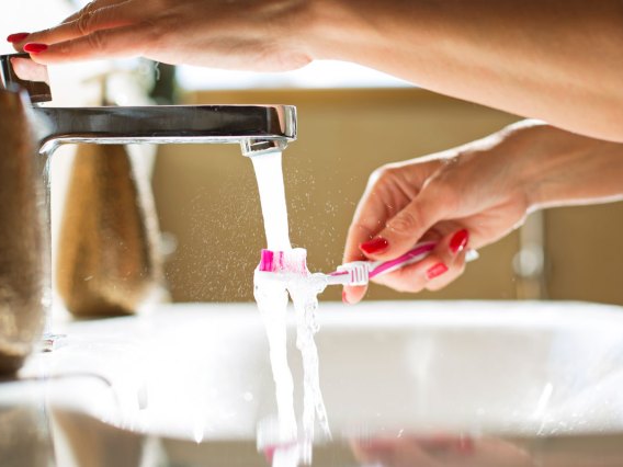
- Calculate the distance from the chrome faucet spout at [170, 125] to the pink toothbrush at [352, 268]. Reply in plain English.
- Around 0.193 meters.
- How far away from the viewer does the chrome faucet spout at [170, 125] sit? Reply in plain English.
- The camera is 0.815 meters from the chrome faucet spout at [170, 125].
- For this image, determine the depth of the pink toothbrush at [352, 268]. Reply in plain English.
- I'd say 0.941 meters.
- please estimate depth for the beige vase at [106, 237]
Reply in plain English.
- I'd estimate 1.063 meters.
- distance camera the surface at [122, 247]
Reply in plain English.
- Roughly 1.060 meters.
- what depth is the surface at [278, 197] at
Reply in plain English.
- Somewhere near 0.856 meters.
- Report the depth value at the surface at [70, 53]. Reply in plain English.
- Roughly 0.830 meters.
